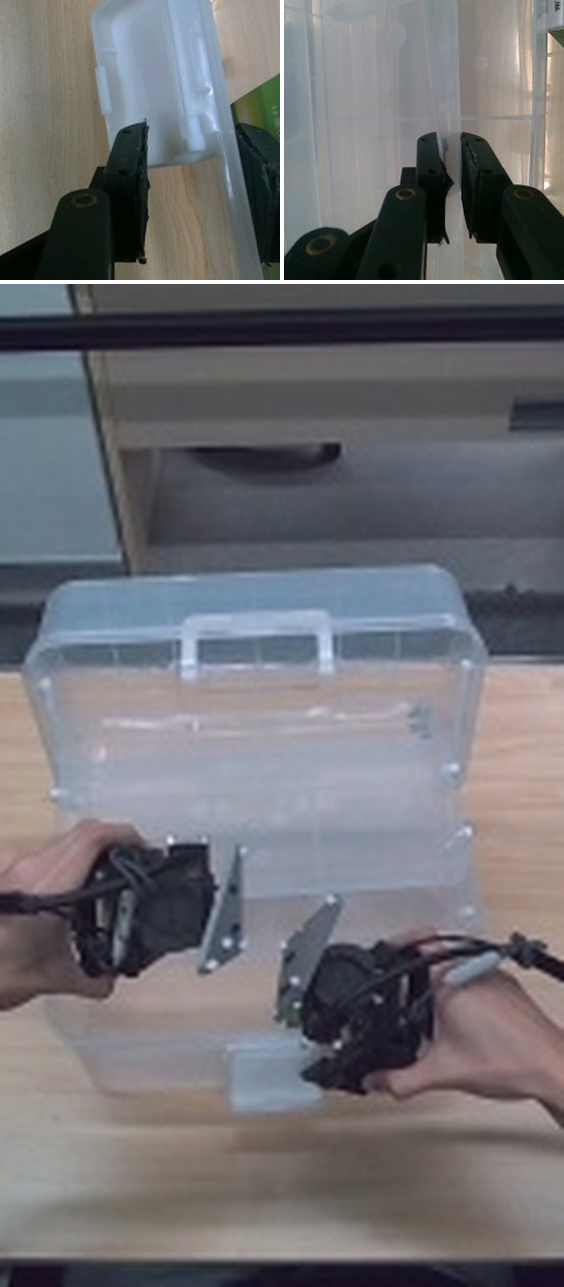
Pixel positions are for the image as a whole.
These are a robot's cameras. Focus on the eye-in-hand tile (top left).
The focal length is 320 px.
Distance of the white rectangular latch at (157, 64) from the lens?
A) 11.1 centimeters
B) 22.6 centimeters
A)
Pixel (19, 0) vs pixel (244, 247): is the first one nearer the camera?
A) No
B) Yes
A)
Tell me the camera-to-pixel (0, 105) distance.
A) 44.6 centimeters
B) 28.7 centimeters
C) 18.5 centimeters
C)
